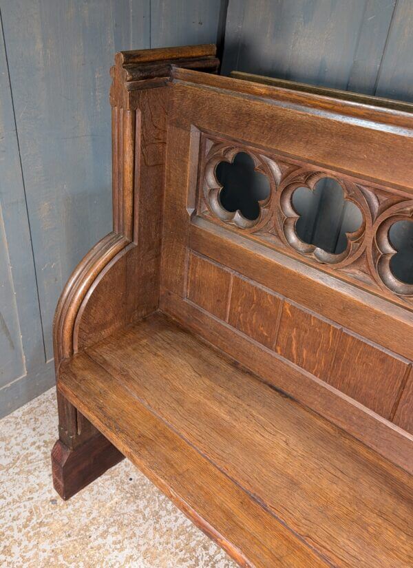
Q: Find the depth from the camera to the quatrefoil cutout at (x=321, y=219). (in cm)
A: 161.3
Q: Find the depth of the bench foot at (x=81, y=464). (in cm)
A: 170.4
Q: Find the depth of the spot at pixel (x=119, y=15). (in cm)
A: 164.5
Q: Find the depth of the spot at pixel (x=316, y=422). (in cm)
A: 143.6
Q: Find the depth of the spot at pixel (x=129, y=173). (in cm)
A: 147.7
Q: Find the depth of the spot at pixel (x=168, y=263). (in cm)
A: 162.6
